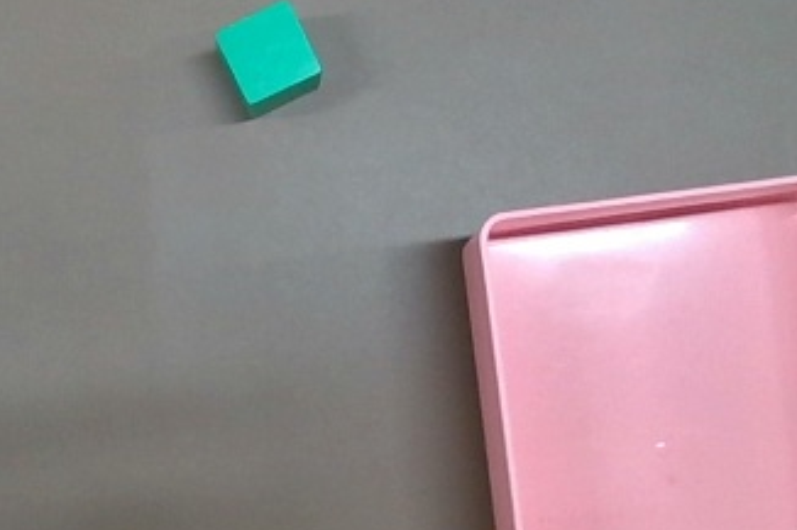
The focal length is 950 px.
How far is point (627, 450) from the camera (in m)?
0.607
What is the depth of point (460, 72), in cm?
60.6
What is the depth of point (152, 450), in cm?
61.8
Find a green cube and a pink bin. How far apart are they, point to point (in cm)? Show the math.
Green cube: at (267, 52), depth ≈ 56.1 cm
Pink bin: at (712, 377), depth ≈ 60.4 cm
Gap in the image plane ≈ 34.7 cm
Depth gap = 60.4 - 56.1 = 4.3 cm
Distance = √(gap in the image plane² + depth gap²) = √(34.7² + 4.3²) = 35.0 cm
